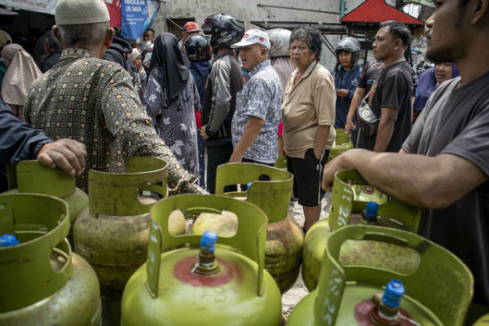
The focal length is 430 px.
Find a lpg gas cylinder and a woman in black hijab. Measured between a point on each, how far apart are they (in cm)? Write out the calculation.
Lpg gas cylinder: pixel (119, 218), depth: about 115.0 cm
Woman in black hijab: pixel (174, 101), depth: about 262.0 cm
Offset across the image: about 52.9 cm
Depth offset = 262.0 - 115.0 = 147.0 cm
Distance = sqrt(offset across the image^2 + depth offset^2) = sqrt(52.9^2 + 147.0^2) = 156.2 cm
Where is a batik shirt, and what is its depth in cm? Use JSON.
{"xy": [99, 116], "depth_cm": 147.5}
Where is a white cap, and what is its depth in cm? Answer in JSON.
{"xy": [253, 39], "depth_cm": 229.3}
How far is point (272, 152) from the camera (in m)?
2.450
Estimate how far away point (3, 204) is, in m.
1.048
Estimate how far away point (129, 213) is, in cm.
115.4
